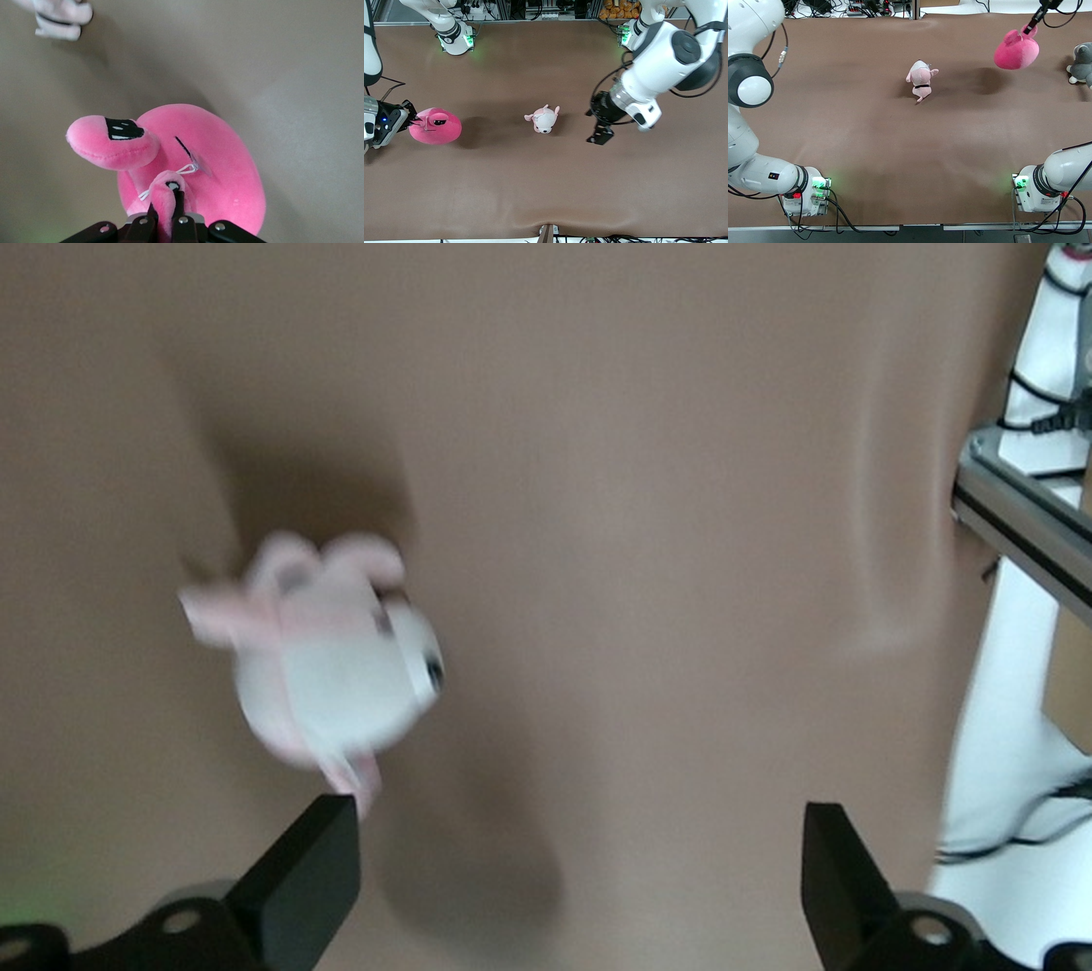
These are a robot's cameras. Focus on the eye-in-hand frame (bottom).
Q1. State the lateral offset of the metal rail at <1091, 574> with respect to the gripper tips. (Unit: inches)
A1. 10.3 inches to the right

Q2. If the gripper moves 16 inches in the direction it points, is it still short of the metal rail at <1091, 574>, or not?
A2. No

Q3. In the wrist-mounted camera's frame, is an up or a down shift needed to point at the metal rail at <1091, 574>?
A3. Up

